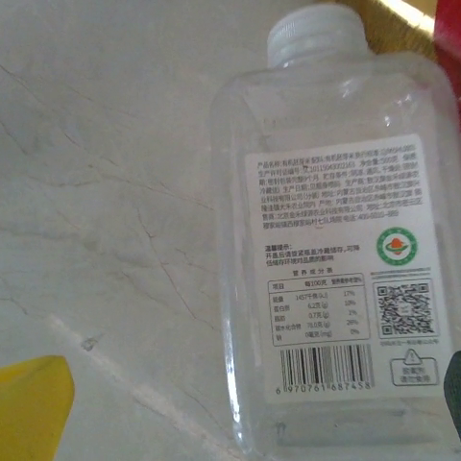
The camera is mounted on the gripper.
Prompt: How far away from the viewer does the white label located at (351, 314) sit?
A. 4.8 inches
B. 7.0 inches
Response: A.

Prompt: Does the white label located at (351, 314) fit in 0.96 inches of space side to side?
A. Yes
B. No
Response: B.

